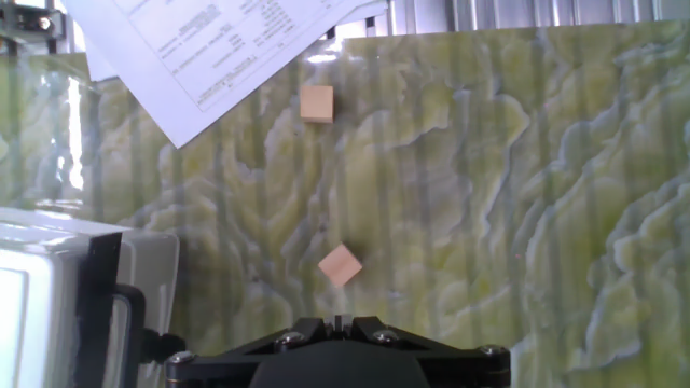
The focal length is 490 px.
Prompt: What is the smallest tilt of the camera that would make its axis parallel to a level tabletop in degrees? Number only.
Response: 88

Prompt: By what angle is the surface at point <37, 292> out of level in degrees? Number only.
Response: 4

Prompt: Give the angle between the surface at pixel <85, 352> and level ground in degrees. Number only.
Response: 78

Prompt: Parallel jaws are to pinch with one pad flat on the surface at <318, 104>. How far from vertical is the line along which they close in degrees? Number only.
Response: 4

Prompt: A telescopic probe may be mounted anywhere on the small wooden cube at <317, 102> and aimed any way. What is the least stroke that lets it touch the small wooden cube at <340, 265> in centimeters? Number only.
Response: 11.5

